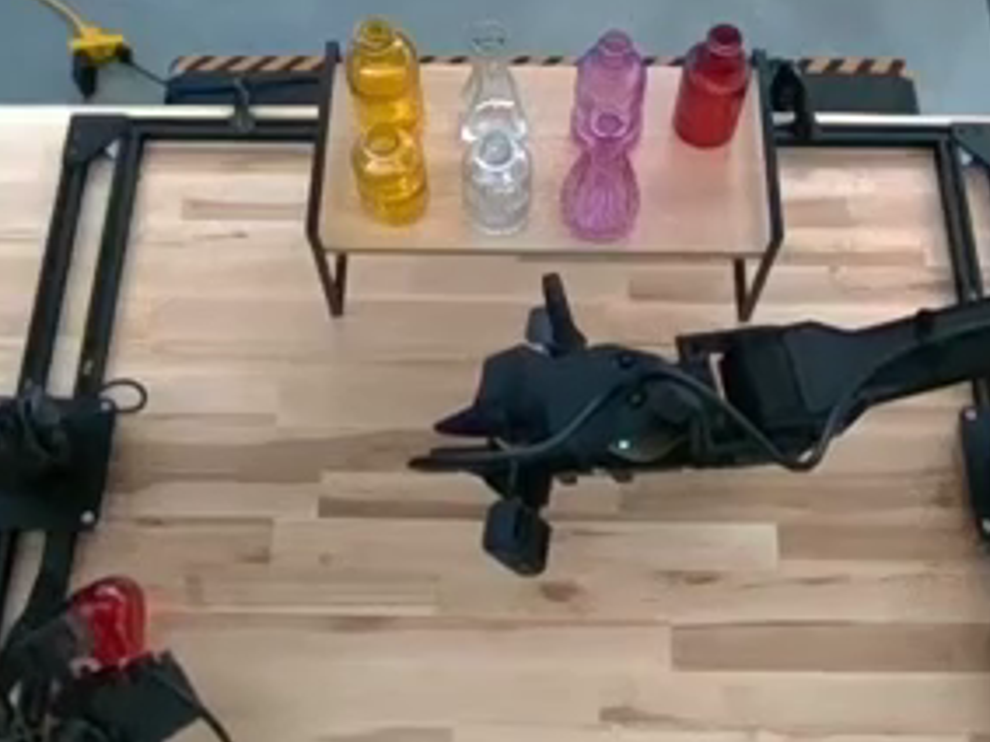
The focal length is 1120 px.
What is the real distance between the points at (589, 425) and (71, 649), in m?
0.46
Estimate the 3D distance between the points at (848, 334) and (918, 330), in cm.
4.0
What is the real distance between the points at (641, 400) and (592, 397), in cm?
2.9
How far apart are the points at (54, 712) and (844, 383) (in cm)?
61.8
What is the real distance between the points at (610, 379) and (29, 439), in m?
0.53
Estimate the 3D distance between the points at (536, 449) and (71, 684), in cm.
41.9
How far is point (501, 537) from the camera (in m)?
0.69
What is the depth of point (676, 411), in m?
0.64
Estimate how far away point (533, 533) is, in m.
0.70
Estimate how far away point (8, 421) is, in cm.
89.2
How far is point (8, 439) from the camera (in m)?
0.88
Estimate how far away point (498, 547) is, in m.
0.69
